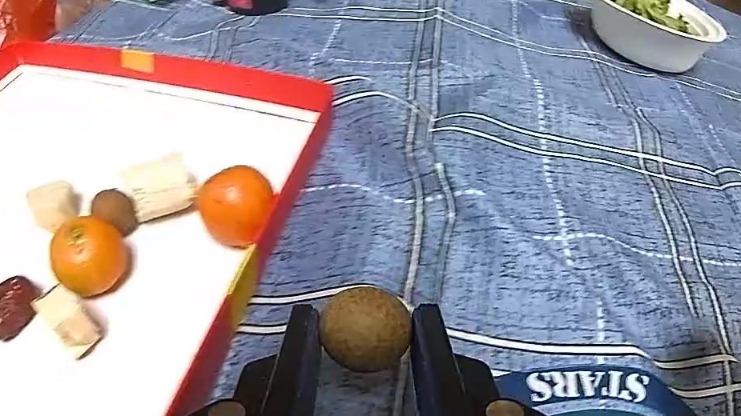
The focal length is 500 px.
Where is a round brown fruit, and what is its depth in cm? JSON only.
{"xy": [363, 321], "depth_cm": 11.2}
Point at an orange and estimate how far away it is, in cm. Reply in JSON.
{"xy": [87, 248], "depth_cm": 17.2}
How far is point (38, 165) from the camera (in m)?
0.240
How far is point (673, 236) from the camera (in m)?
0.233
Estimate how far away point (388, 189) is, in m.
0.249
